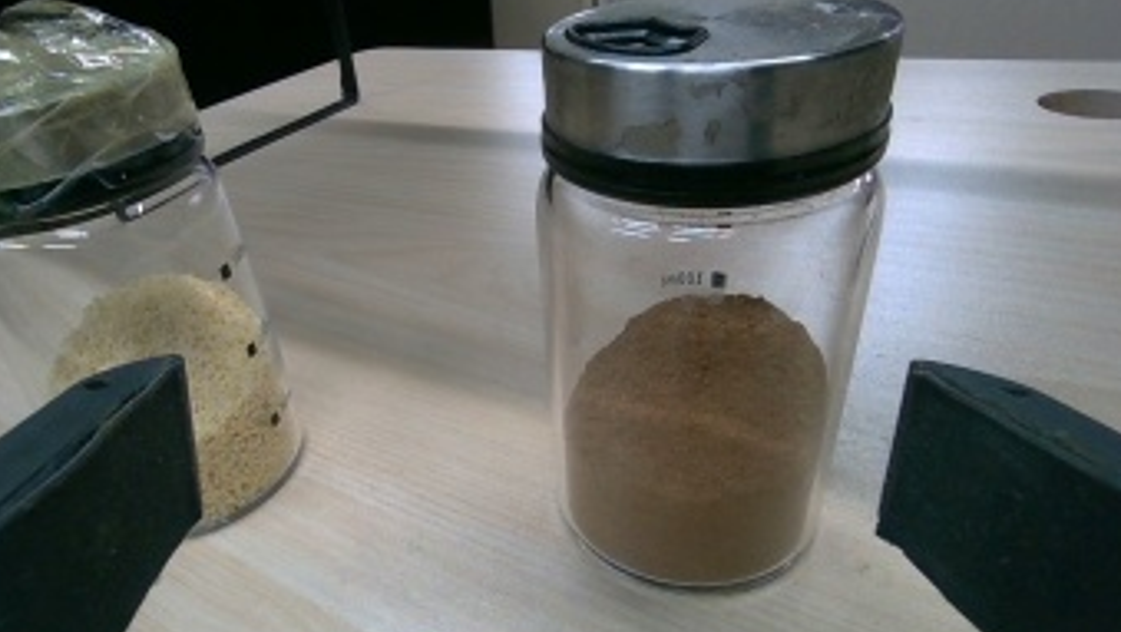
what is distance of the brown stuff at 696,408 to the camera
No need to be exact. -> 125 mm
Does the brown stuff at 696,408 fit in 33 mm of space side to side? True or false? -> false
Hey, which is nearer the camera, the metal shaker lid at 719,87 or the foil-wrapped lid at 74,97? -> the metal shaker lid
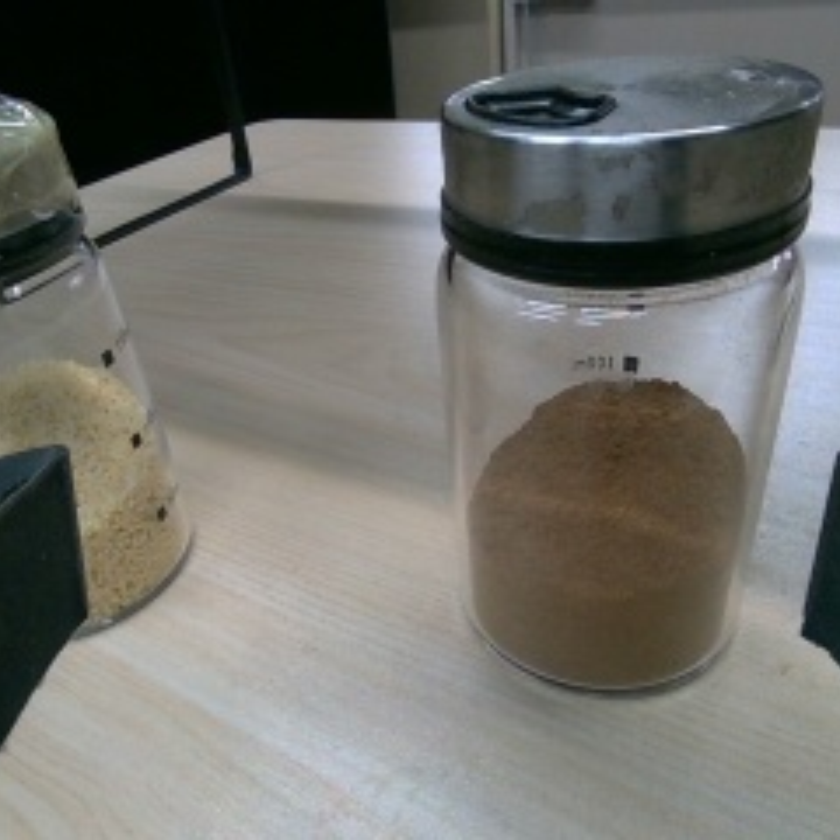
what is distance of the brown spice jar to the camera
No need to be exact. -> 123 mm
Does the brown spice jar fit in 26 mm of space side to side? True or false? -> false
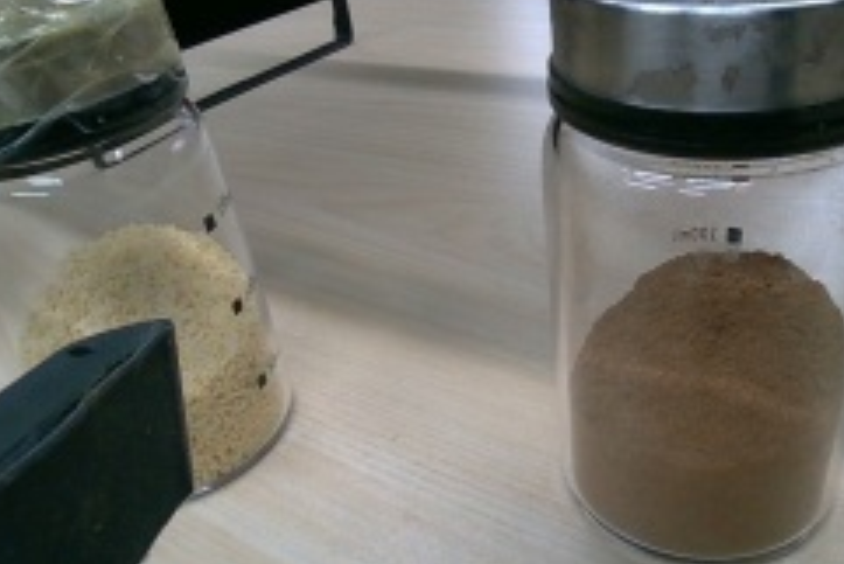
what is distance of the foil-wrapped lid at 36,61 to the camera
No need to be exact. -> 128 mm
